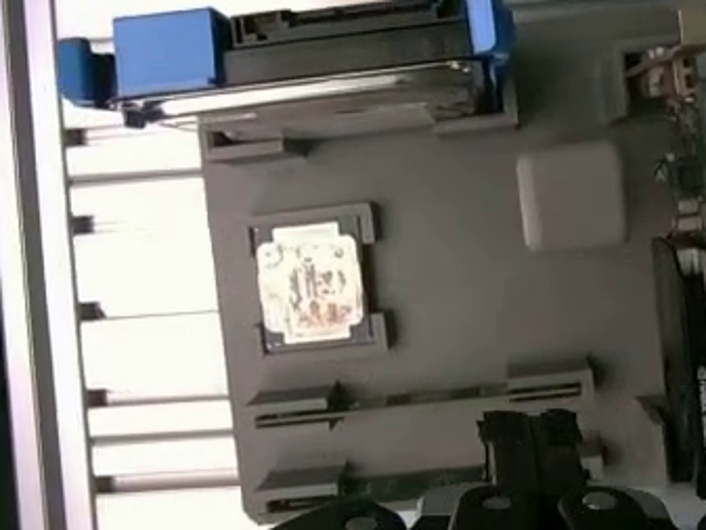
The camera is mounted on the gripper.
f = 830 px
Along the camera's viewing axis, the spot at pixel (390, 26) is 8.2 in out.
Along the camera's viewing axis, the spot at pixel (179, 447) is 15.7 in out.
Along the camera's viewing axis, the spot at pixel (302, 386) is 14.7 in out.
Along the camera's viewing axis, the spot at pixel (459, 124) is 12.5 in out.
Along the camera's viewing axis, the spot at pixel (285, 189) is 14.5 in out.
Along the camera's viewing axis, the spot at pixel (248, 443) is 15.1 in out.
